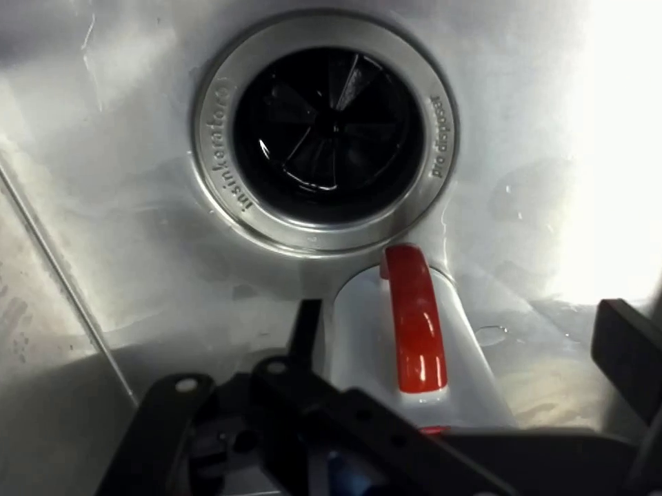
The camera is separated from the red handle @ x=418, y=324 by 17.6 cm.
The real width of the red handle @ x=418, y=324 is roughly 1.6 cm.
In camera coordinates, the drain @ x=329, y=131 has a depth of 24.4 cm.
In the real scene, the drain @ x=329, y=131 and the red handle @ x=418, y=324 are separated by 11.4 cm, point to point.
